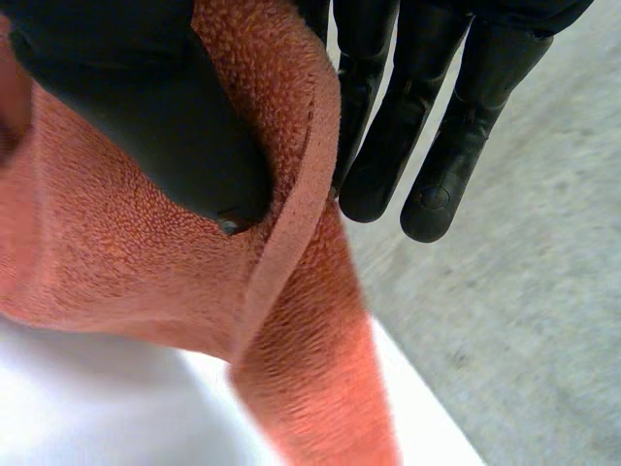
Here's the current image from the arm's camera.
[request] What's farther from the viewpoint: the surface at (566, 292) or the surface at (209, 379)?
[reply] the surface at (566, 292)
